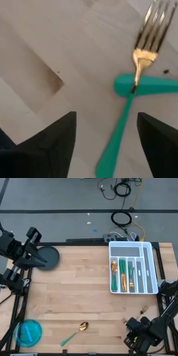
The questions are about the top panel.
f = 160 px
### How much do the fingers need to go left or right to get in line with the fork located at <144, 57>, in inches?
Centering the tool tip on the fork located at <144, 57> calls for a sideways translation of 1.4 in right.

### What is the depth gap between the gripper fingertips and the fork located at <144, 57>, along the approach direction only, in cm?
Along the gripper's pointing direction, the fork located at <144, 57> lies ahead of the fingertips by 5.1 cm.

